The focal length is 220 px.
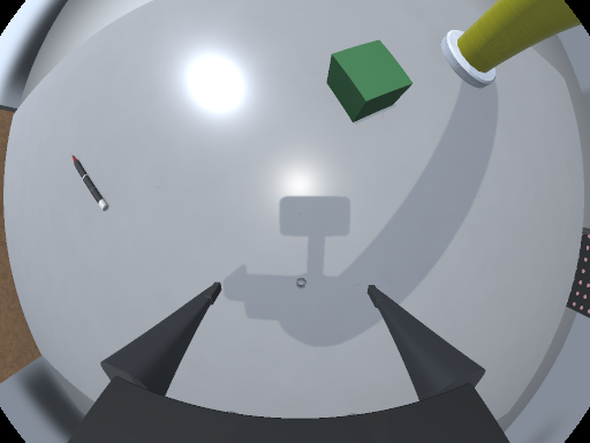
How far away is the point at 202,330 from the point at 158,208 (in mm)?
156

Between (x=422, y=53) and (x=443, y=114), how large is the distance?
87mm

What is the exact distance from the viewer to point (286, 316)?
0.220 meters

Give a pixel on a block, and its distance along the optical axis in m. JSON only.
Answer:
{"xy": [367, 79], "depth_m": 0.142}

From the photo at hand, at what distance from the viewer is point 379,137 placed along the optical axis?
0.642ft

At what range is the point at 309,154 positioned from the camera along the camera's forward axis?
0.660ft

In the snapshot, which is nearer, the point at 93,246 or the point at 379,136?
the point at 379,136

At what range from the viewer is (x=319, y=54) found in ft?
0.618

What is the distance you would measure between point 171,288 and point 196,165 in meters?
0.149

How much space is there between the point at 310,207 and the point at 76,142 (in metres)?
0.399

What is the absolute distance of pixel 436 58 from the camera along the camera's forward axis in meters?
0.178

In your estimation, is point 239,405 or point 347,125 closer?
point 347,125

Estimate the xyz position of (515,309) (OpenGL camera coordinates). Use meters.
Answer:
(0.373, -0.149, -0.206)

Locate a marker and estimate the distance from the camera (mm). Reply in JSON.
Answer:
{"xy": [90, 185], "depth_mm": 208}

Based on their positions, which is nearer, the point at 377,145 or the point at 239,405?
the point at 377,145

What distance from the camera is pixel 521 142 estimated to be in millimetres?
180

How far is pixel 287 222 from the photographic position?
0.209 metres

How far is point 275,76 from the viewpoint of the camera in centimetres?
19.4

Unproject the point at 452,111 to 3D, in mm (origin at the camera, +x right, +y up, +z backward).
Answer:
(186, 130, -186)
